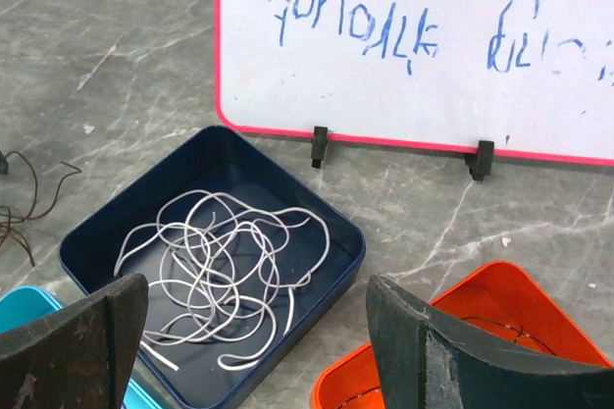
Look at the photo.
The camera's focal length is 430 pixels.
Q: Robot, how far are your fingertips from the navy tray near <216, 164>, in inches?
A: around 11.6 inches
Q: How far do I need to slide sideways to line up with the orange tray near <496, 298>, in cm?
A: 19.3 centimeters to the right
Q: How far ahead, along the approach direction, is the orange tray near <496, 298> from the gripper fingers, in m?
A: around 0.104 meters
